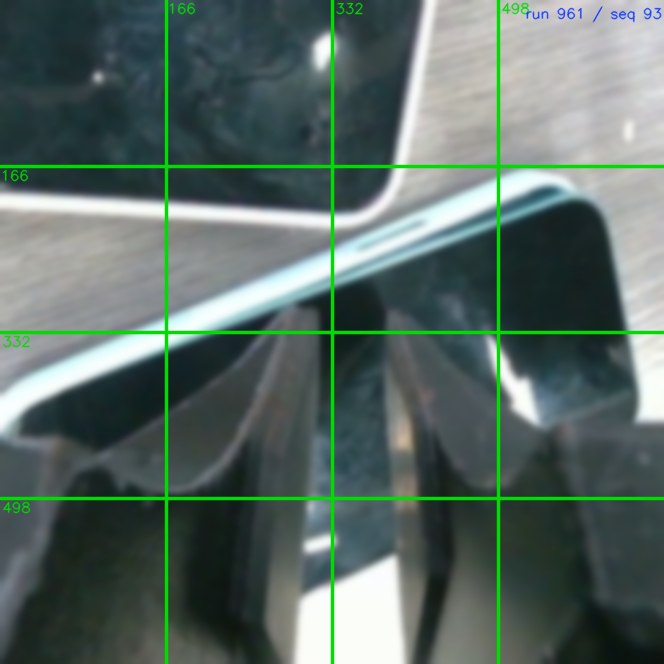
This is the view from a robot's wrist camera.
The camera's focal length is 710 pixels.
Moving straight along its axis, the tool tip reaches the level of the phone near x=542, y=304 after 2.0 cm.
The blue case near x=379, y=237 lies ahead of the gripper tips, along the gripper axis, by 2.8 cm.
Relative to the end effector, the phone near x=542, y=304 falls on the right.
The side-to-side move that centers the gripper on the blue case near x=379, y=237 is 0.8 cm to the right.
